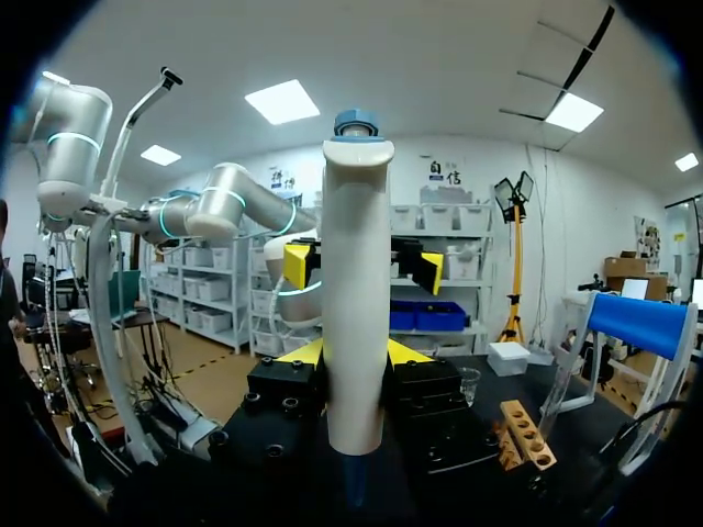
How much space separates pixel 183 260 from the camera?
2615mm

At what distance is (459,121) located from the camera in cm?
204.5

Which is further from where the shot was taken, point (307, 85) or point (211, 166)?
point (211, 166)

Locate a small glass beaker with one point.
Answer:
(469, 383)

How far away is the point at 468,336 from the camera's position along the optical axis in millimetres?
2130

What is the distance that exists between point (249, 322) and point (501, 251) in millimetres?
2790

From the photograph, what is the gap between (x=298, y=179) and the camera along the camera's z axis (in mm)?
2763

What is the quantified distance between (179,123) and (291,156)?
1.638 m

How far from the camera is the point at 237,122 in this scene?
2.142m

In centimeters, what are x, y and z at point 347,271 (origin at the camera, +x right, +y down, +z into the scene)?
(-0.3, 0.5, 7.7)

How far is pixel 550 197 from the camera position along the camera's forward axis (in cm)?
201.5

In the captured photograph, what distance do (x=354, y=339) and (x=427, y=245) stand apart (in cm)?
225.5

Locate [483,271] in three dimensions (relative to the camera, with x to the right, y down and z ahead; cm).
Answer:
(126.7, 14.9, 205.7)

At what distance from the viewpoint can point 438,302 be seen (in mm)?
2288

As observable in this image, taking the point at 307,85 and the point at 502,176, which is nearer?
the point at 307,85

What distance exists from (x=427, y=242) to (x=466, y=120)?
1443 millimetres

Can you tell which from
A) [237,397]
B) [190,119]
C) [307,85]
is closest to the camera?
[237,397]

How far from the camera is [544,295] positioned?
197.7cm
